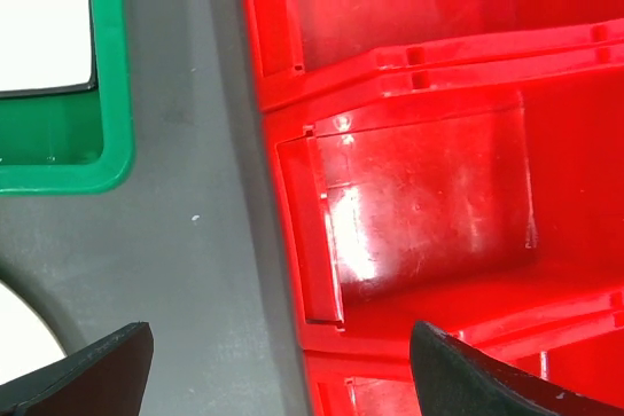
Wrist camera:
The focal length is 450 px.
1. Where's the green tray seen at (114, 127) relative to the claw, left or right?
left
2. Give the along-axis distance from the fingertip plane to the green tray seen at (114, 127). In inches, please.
~3.1 inches
